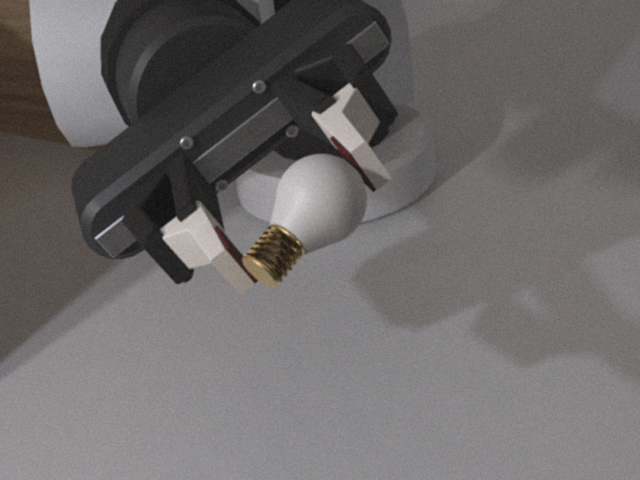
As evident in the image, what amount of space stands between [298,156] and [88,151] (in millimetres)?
225

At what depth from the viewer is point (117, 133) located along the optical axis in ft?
1.677

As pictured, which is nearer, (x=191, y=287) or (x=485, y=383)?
(x=485, y=383)

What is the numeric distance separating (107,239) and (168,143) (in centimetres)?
4.2

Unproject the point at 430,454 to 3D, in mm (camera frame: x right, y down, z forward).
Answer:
(48, 93, 435)

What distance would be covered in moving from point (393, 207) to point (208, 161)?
0.258 m

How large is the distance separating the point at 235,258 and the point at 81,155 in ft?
1.628

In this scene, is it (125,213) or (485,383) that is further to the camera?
(485,383)

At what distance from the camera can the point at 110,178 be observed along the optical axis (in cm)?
38.1

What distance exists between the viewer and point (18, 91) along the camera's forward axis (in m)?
0.795

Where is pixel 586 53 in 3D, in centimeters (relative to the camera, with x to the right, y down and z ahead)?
(21.4, -15.0, 80.7)

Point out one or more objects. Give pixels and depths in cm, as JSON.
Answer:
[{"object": "bulb", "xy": [308, 215], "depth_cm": 29.6}]

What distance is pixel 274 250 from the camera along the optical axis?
29.6cm

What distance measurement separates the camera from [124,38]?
448 mm

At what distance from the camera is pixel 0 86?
80.6cm

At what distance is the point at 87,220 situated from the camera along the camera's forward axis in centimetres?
37.6

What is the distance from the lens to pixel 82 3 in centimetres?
47.7

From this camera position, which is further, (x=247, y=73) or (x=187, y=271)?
(x=247, y=73)
